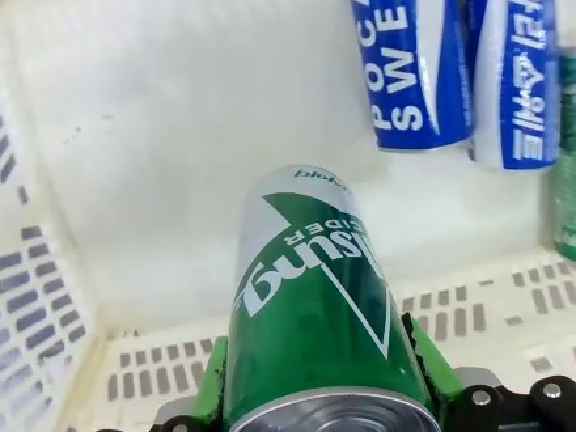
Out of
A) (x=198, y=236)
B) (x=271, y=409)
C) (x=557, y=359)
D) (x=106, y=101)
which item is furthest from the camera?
(x=198, y=236)

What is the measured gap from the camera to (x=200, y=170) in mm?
274

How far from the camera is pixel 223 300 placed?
12.10 inches

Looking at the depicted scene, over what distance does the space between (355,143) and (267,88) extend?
59mm

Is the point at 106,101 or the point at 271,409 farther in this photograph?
the point at 106,101

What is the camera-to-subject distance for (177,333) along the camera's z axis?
0.998ft

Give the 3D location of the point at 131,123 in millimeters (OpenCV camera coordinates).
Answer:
(-91, -54, 263)

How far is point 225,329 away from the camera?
0.30 meters

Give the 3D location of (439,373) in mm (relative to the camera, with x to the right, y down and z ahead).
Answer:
(37, 39, 109)

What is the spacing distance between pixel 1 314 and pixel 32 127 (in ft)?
0.39

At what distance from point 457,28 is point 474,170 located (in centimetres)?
10.1

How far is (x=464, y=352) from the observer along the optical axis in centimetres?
22.7

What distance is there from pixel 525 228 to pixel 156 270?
9.67 inches

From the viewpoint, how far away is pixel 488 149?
8.97 inches

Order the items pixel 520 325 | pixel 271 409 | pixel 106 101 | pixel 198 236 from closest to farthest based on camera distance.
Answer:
pixel 271 409 < pixel 520 325 < pixel 106 101 < pixel 198 236

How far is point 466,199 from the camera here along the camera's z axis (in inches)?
11.08

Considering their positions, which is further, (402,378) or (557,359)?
(557,359)

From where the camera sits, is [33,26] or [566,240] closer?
[33,26]

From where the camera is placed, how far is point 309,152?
271 millimetres

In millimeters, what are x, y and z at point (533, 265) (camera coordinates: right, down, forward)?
(158, 31, 276)

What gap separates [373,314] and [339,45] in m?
0.18

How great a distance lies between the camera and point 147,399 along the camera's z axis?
0.810ft
